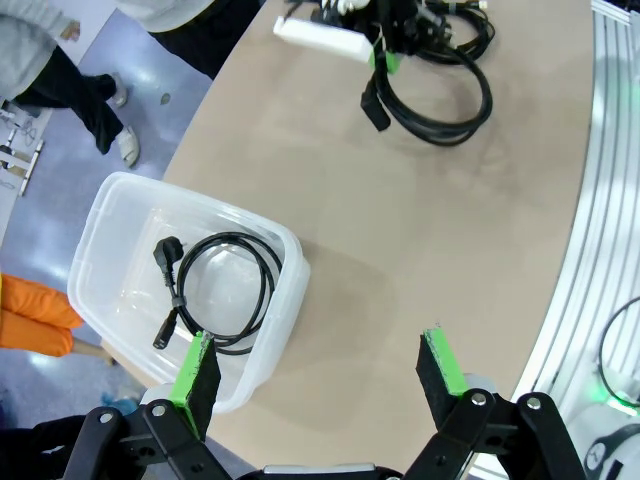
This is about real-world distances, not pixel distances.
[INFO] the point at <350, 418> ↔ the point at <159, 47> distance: 252.9 centimeters
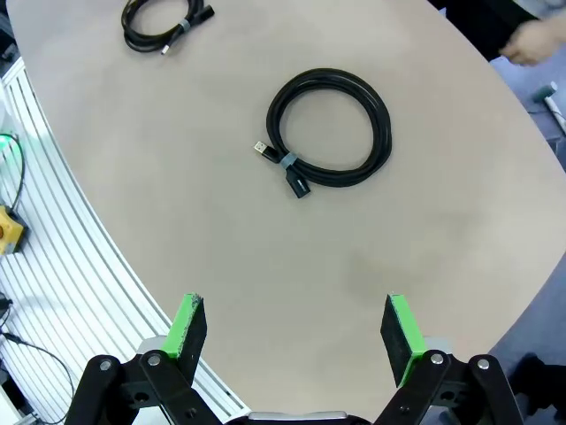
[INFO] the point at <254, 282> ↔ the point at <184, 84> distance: 27.3 centimeters
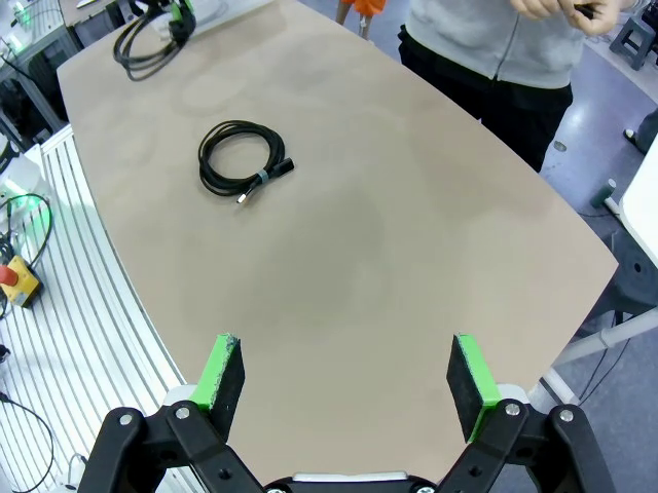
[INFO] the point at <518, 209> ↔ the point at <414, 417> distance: 33.5 centimeters
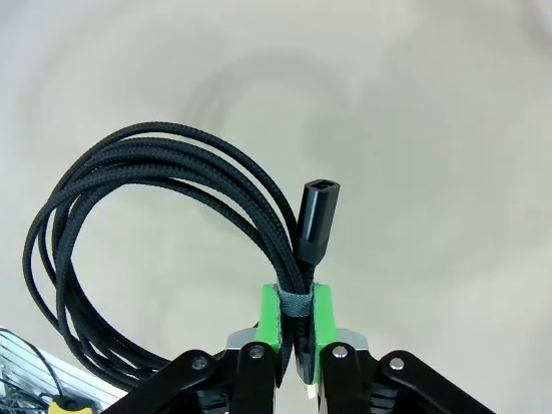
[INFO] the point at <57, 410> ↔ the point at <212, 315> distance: 45.3 centimeters
